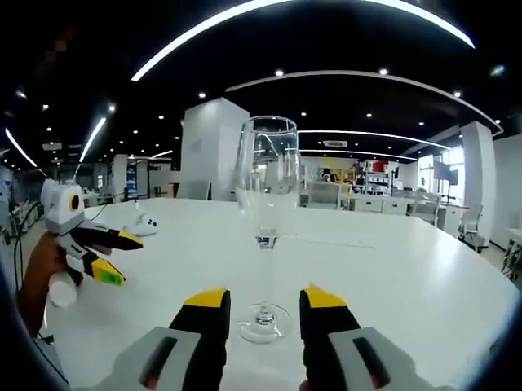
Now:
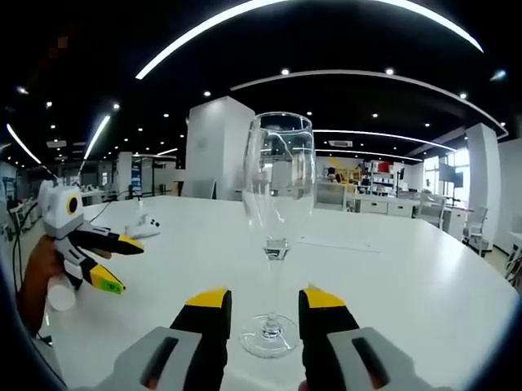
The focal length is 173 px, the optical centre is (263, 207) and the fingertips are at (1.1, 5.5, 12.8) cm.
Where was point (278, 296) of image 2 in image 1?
[272, 286]
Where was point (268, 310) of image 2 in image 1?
[262, 300]
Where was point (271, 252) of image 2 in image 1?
[261, 240]
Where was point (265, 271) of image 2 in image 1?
[258, 262]
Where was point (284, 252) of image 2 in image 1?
[273, 239]
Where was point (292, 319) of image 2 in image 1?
[285, 309]
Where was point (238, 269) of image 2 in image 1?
[234, 264]
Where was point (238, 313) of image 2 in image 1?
[235, 306]
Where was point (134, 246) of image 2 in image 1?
[133, 241]
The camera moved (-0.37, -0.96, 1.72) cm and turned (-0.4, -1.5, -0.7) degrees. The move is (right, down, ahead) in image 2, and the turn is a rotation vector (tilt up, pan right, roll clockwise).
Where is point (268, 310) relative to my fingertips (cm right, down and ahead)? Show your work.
Same point in image 1: (262, 300)
Lens distortion: too large to triangulate
Depth by eye ≈ 21.8 cm
Right of the camera ≈ 0.8 cm
Down from the camera ≈ 15.0 cm
Offset = (right, down, depth) - fingertips = (0.8, 15.0, 21.8) - (1.1, 5.5, 12.8) = (-0.3, 9.5, 9.0) cm
Between the fingers? no
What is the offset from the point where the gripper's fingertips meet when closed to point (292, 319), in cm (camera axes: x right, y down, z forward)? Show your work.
Same point in image 1: (285, 309)
Lens distortion: too large to triangulate
Depth by eye ≈ 19.8 cm
Right of the camera ≈ 4.0 cm
Down from the camera ≈ 15.5 cm
Offset = (right, down, depth) - fingertips = (4.0, 15.5, 19.8) - (1.1, 5.5, 12.8) = (2.9, 10.0, 7.0) cm
Between the fingers? no
